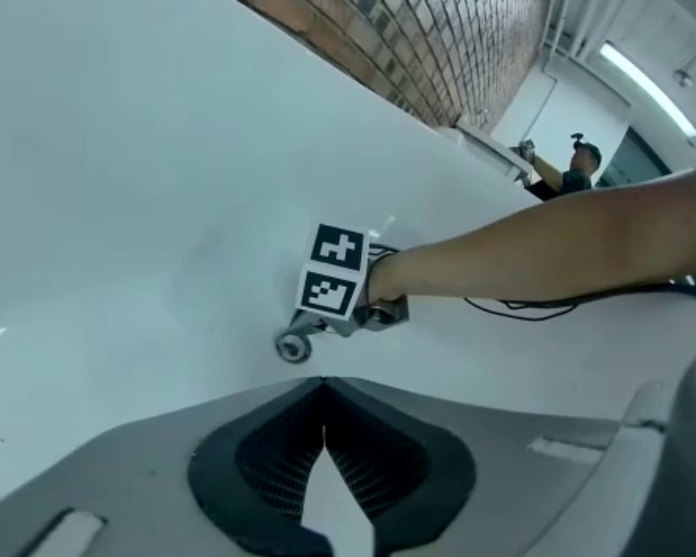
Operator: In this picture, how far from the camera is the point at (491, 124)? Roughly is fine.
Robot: It's about 215 cm away.
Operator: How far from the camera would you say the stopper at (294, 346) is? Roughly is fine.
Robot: Looks like 39 cm.
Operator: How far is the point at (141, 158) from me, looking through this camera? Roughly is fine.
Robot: Close to 18 cm.
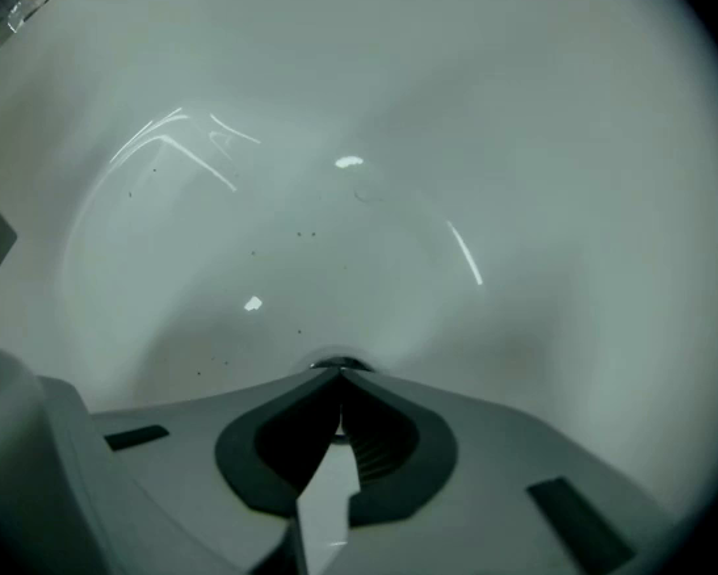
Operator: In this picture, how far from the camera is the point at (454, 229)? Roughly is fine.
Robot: It's about 14 cm away.
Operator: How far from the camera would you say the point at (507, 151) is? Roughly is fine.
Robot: Looks like 10 cm.
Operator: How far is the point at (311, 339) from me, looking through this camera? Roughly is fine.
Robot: Close to 15 cm.
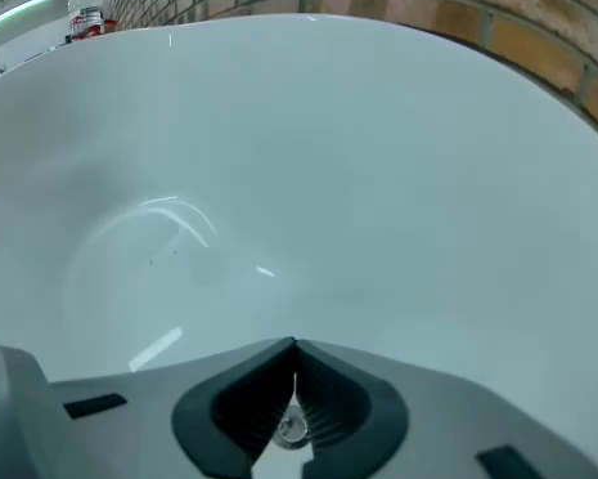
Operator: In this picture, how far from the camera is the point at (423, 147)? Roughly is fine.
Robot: It's about 16 cm away.
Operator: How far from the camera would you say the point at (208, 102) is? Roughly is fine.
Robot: Looks like 31 cm.
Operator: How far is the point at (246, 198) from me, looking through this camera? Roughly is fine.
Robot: Close to 35 cm.
